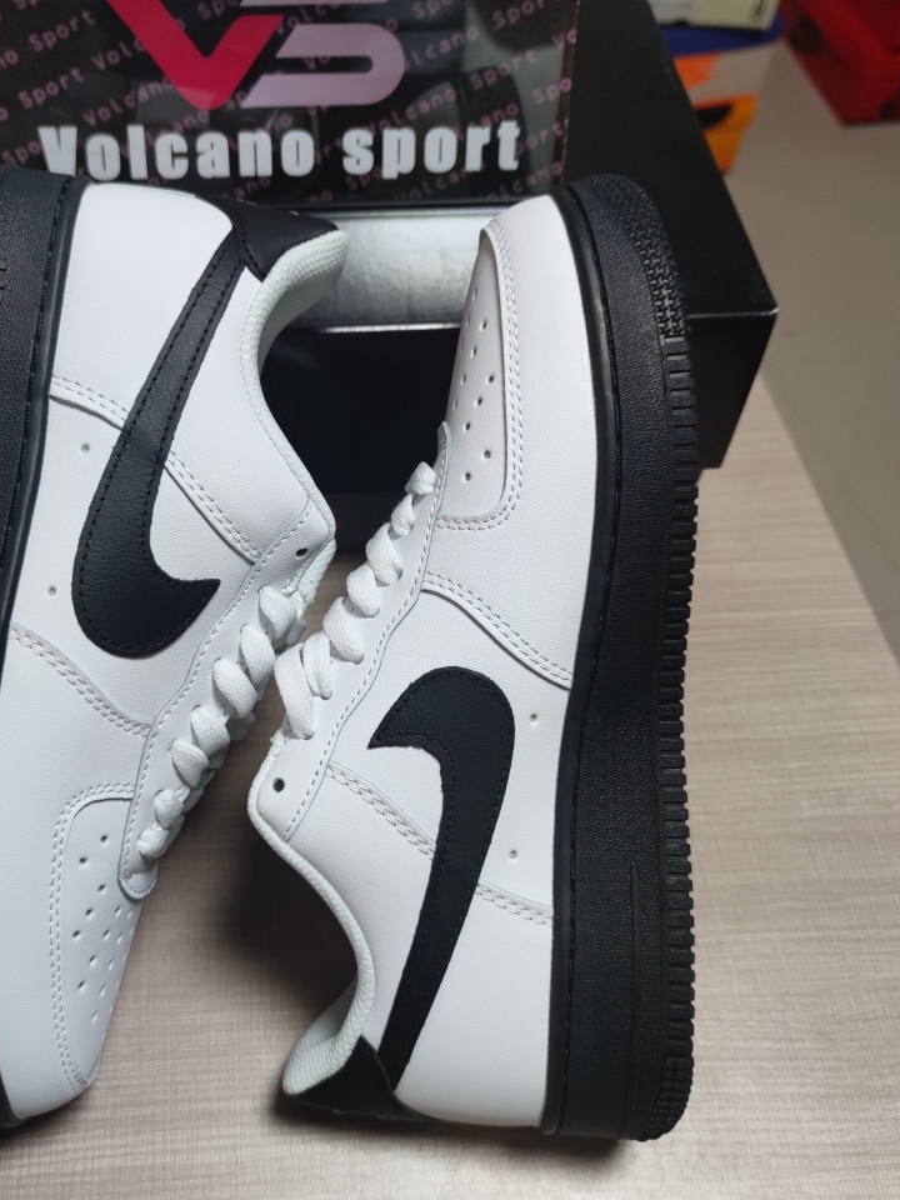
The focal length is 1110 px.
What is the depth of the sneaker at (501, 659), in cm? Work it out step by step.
Edge pixels: (513, 205), (507, 1126)
True size across the line of sight ≈ 28.4 cm
Apparent size = sqrt((513 - 507)^2 + (1126 - 205)^2) = 921 px
Distance = focal length * true size / apparent size = 1110 * 28.4 / 921 = 34.2 cm
